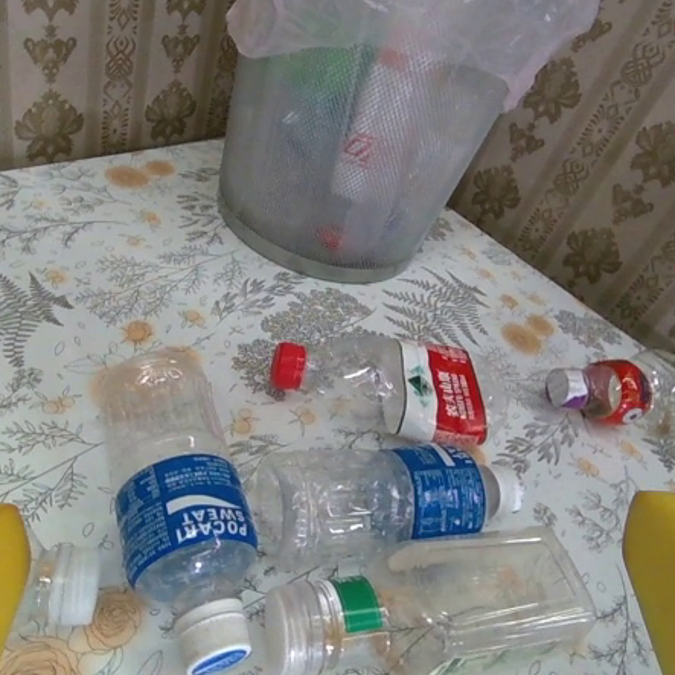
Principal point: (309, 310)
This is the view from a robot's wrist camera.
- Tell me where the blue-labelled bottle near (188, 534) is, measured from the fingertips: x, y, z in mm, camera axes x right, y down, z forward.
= (-56, 65, 170)
